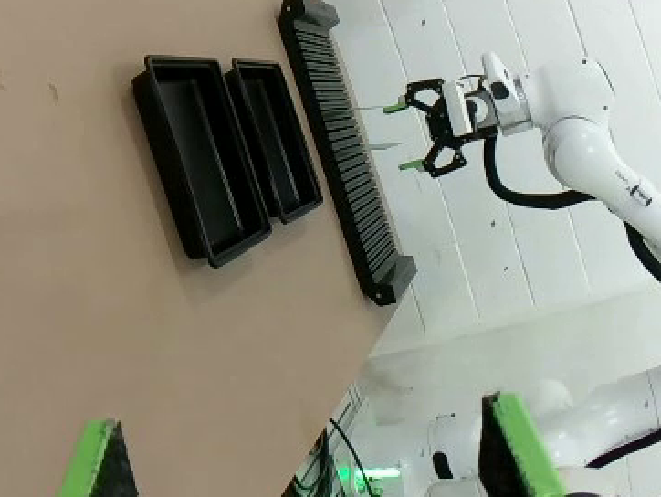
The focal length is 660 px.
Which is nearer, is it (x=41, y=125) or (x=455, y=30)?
(x=41, y=125)

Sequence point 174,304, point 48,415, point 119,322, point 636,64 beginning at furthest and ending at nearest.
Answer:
1. point 636,64
2. point 174,304
3. point 119,322
4. point 48,415

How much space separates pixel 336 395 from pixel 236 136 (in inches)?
13.35

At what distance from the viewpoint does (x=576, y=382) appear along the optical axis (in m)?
2.072

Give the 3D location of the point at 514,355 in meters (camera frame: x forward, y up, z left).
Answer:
(2.125, -0.358, -0.609)

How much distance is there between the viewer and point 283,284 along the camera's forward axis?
734mm

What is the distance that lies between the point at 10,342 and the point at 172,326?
17.3cm

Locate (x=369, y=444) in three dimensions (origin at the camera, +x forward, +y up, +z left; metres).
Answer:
(1.116, -0.342, -0.068)

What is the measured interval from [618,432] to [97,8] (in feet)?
2.980

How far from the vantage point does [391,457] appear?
1.095 meters

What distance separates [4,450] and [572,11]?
2029 millimetres

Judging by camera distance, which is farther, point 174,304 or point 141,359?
point 174,304

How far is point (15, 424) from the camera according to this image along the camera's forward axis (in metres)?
0.345

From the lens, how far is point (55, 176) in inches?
16.93

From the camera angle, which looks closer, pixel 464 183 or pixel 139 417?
pixel 139 417

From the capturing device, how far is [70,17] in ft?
1.567

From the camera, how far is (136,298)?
485 millimetres

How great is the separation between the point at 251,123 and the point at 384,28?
1516mm

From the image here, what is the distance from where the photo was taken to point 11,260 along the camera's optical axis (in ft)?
1.233

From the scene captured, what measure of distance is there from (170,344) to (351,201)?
0.498 meters

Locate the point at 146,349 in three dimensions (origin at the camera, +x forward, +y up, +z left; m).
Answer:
(0.483, -0.077, 0.138)

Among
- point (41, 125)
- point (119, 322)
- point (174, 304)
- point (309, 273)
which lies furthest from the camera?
point (309, 273)

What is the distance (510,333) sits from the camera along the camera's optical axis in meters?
2.119
